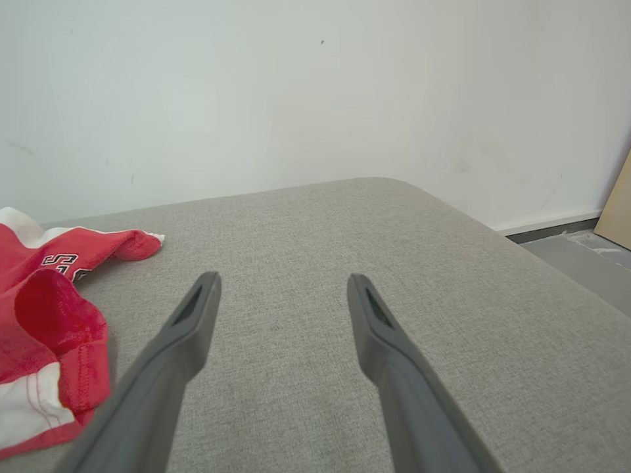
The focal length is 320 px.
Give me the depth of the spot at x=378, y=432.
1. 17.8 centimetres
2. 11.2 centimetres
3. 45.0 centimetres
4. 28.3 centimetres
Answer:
1
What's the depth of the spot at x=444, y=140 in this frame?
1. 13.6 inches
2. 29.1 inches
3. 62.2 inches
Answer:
2
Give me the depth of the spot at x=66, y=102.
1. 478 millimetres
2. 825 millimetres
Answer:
1
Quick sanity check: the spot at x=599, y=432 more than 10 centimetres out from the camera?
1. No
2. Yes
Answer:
2
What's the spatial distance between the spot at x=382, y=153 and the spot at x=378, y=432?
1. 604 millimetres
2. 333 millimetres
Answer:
1
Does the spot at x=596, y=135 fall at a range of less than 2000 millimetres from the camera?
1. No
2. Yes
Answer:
2
